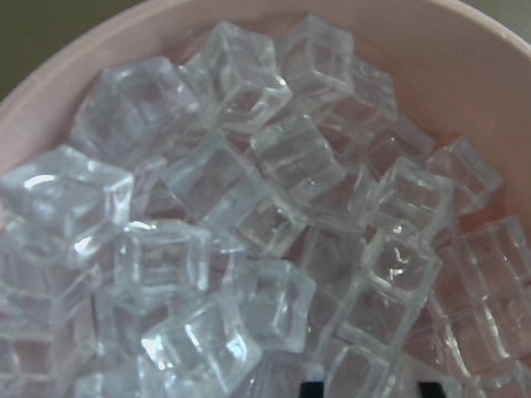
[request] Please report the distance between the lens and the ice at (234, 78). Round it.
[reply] Around 15 cm
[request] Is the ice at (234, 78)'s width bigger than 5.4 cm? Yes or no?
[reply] No
